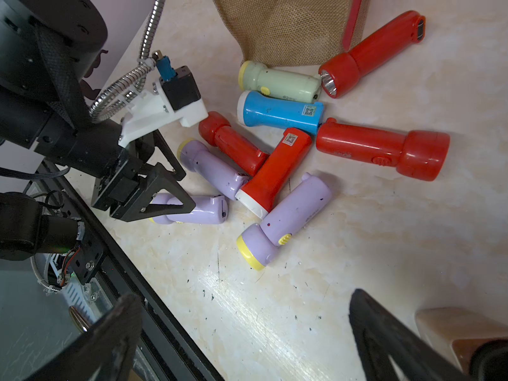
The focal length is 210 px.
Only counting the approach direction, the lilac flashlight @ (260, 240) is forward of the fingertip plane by 0.128 metres.
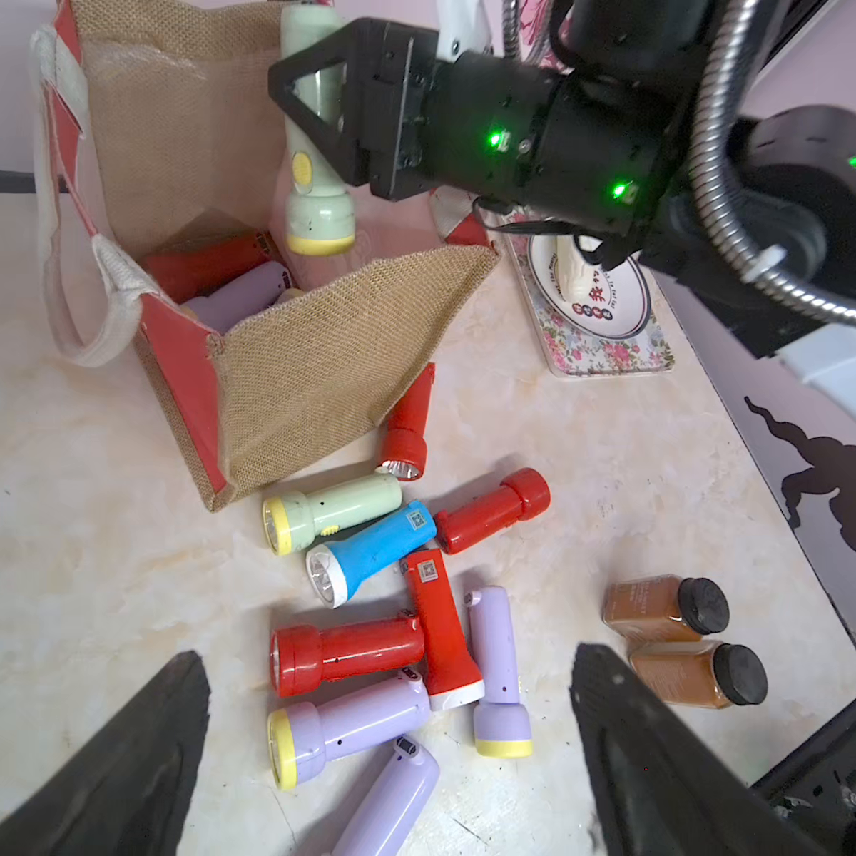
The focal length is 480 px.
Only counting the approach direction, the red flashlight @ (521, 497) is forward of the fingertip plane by 0.322 metres.
